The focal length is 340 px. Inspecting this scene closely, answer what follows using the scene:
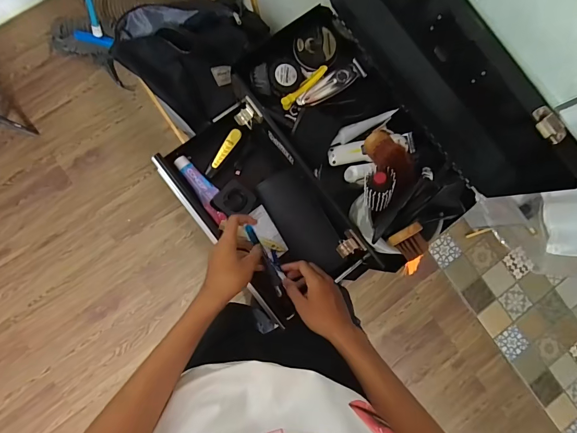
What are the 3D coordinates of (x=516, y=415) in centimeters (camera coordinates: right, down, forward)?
(101.8, 88.9, 153.1)

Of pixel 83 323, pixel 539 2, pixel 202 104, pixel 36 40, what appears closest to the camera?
pixel 539 2

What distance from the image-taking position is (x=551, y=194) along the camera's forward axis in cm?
97.7

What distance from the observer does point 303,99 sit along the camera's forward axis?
63.8 cm

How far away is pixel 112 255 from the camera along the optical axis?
1472mm

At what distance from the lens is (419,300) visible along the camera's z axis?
152.7 centimetres

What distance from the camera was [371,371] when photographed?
1.498 feet

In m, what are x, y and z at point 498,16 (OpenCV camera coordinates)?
(0.274, -0.261, 0.447)

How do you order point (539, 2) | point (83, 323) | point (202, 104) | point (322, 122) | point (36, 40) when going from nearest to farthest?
point (539, 2) < point (322, 122) < point (202, 104) < point (83, 323) < point (36, 40)

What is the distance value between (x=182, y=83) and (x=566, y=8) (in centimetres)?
87.0

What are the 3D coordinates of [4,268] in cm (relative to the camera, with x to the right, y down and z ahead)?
(-118.7, 21.7, 143.2)

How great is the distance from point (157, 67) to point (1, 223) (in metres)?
1.08

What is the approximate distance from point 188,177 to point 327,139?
10.96 inches

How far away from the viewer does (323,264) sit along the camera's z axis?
0.68 meters

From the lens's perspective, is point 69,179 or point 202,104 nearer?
point 202,104

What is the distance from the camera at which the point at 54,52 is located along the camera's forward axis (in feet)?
5.01

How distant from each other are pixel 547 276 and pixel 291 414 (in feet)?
5.51

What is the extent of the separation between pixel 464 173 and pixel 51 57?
1785 mm

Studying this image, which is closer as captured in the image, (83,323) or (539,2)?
(539,2)

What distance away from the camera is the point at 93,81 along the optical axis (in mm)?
1541

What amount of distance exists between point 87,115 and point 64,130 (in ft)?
0.40

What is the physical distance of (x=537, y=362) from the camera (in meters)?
1.55

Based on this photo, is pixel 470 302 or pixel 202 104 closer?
pixel 202 104
